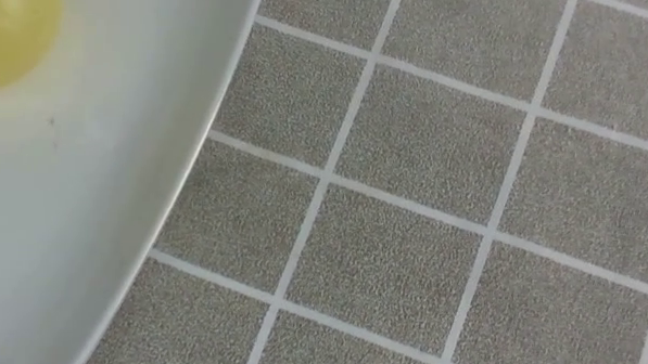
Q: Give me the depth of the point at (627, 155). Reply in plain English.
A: The distance between the lens and the point at (627, 155) is 29.0 centimeters.
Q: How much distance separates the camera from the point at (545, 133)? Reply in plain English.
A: Along the camera's viewing axis, the point at (545, 133) is 29.1 centimeters out.
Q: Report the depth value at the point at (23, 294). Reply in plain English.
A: The point at (23, 294) lies at roughly 26.2 centimeters from the camera.
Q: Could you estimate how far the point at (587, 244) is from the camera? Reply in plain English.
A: The camera is separated from the point at (587, 244) by 28.1 centimeters.
